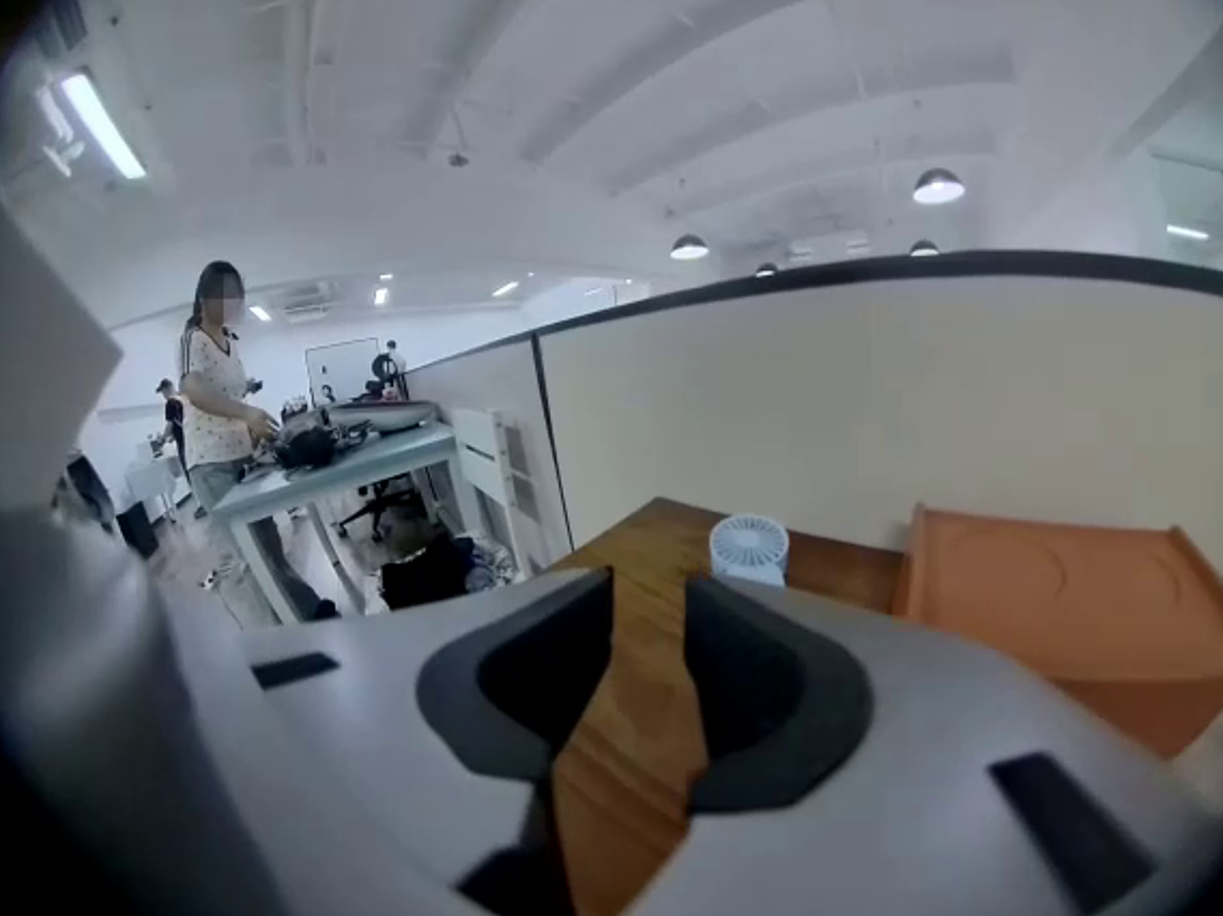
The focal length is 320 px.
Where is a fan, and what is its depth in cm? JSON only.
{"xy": [753, 549], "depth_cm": 26.3}
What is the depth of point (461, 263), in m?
3.21
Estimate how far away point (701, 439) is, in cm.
39.5
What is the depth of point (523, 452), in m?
0.74
